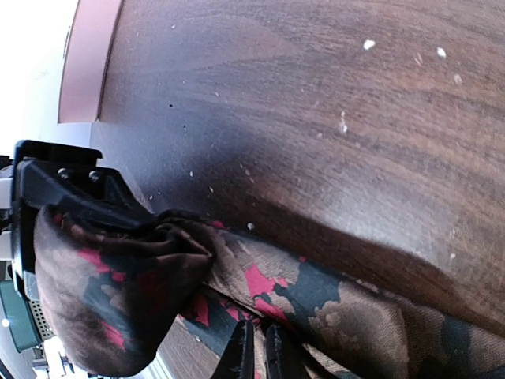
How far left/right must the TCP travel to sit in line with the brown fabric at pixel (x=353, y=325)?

Right: 2.3 centimetres

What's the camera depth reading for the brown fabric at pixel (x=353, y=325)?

About 6.0 centimetres

